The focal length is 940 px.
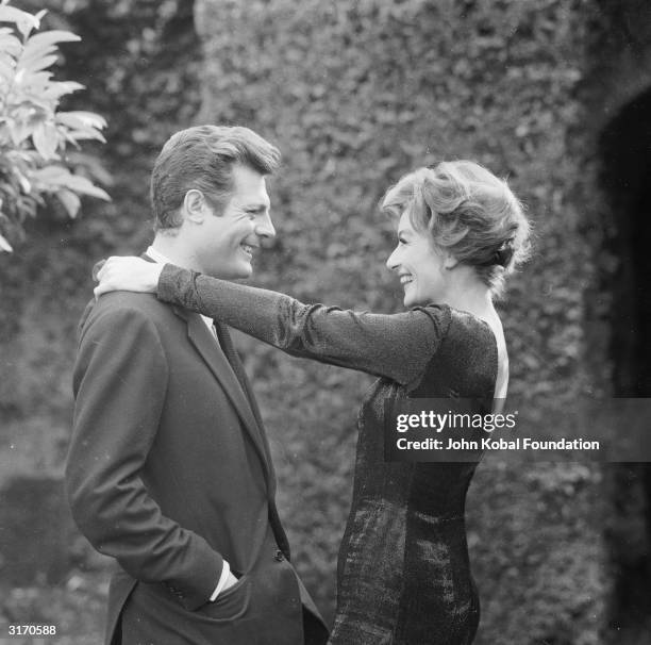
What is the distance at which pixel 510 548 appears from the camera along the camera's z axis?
4.30 meters

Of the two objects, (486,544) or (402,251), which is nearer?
(402,251)

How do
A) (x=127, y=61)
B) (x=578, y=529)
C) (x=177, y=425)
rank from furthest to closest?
(x=127, y=61) → (x=578, y=529) → (x=177, y=425)

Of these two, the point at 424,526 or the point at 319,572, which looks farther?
the point at 319,572

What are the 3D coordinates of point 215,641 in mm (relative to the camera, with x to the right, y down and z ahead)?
(-279, 806, 2385)

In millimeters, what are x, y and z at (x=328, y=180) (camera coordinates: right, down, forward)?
(13, -683, 4535)

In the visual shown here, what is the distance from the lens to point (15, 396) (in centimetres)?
631

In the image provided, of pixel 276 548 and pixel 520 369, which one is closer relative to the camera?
pixel 276 548

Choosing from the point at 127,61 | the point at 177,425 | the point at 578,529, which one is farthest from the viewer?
the point at 127,61

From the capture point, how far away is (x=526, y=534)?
428cm

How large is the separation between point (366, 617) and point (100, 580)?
11.8 ft

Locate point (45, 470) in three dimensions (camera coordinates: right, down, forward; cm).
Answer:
(-183, 97, 616)

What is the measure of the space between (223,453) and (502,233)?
38.2 inches

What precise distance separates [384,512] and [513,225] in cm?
87

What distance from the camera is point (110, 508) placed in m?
2.24

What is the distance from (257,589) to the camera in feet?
8.14

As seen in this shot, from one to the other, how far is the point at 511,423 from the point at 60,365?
329 centimetres

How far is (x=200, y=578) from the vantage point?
2.31 m

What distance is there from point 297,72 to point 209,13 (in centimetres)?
64

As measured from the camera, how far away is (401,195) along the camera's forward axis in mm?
2686

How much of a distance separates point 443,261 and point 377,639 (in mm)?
1040

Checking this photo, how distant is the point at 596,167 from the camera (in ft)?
13.9

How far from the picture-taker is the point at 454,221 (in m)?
2.57
